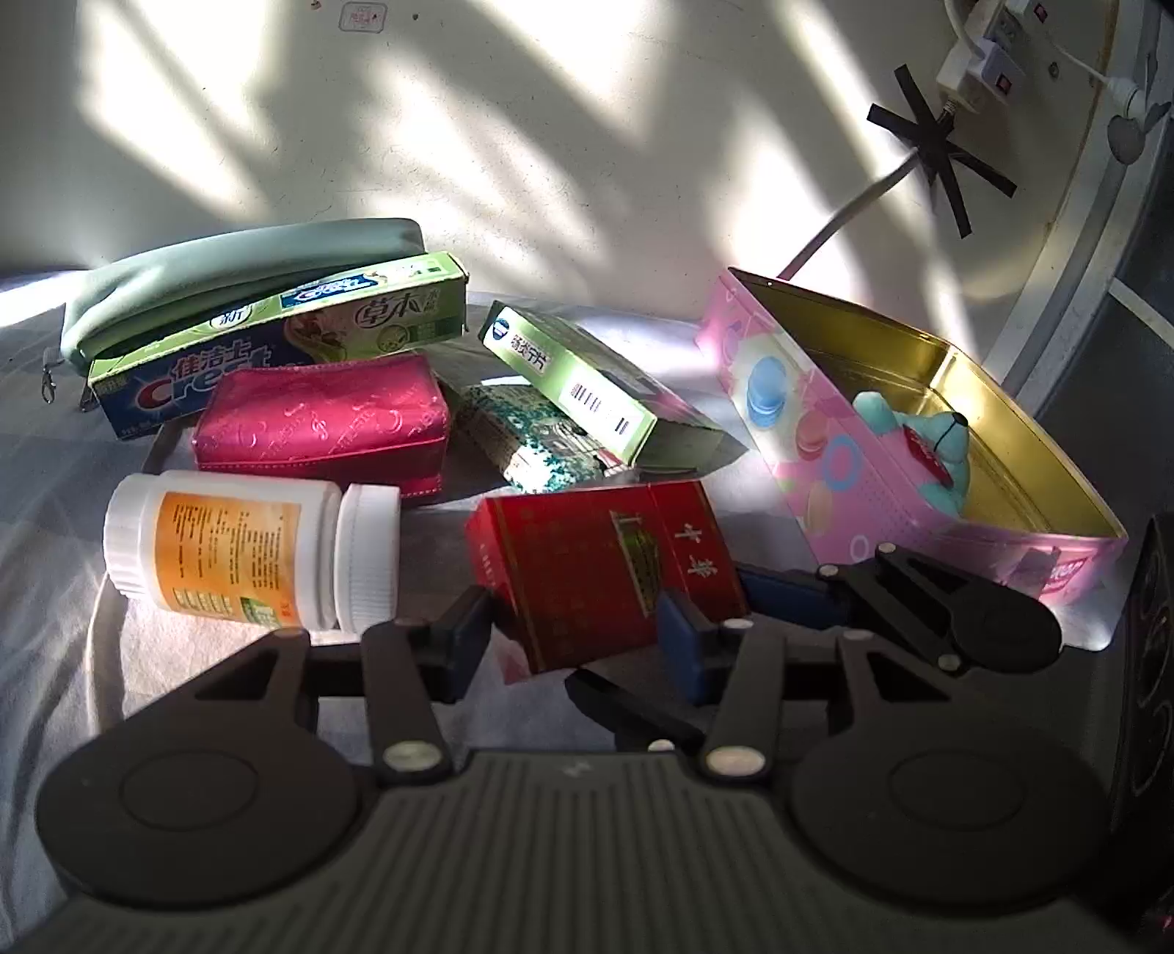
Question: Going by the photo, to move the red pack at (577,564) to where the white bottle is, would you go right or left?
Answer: left

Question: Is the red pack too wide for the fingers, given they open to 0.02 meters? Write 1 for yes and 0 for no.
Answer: 1

